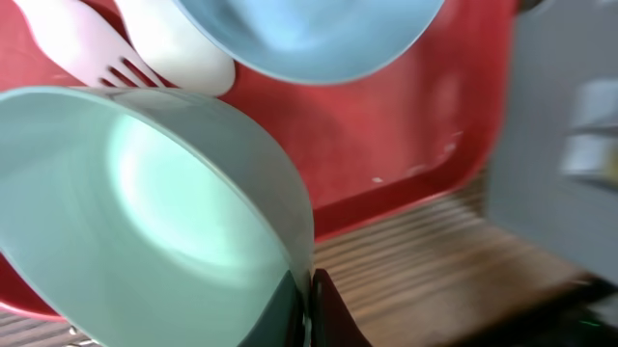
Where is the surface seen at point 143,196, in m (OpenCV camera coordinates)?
(-0.077, 0.010, 0.144)

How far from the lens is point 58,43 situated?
0.407 ft

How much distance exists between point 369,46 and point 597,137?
0.460ft

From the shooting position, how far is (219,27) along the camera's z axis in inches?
5.44

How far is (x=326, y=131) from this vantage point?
0.183 metres

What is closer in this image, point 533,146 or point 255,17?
point 255,17

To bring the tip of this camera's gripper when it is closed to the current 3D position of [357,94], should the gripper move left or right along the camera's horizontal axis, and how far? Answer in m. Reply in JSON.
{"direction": "right", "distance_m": 0.029}

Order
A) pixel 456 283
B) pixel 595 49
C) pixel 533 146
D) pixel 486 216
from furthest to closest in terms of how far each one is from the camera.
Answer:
pixel 456 283 → pixel 486 216 → pixel 533 146 → pixel 595 49

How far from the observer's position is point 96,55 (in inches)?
5.13

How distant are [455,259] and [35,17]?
307 mm

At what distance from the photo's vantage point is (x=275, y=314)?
0.215 ft

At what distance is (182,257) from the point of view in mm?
151

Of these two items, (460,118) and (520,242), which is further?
(520,242)

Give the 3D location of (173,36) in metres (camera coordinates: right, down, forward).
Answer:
(-0.060, -0.061, 0.137)

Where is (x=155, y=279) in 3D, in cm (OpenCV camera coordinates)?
(-7.2, 4.9, 14.6)

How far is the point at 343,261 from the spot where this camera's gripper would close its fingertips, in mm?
137

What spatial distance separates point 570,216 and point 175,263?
0.775ft

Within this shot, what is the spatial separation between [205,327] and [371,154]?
13.2 centimetres

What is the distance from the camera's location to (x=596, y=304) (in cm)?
35.4

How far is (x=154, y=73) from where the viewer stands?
0.468ft

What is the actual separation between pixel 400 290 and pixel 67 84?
25.8cm

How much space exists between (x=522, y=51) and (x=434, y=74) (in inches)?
2.13

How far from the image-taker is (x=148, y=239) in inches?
5.87

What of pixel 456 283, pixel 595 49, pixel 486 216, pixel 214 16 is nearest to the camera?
pixel 214 16

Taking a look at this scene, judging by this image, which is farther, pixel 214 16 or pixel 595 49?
pixel 595 49

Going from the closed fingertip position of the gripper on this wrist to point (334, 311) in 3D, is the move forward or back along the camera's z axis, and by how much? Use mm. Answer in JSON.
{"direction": "back", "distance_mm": 29}

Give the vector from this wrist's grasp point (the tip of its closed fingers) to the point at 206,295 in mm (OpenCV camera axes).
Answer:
(-47, 23, 51)
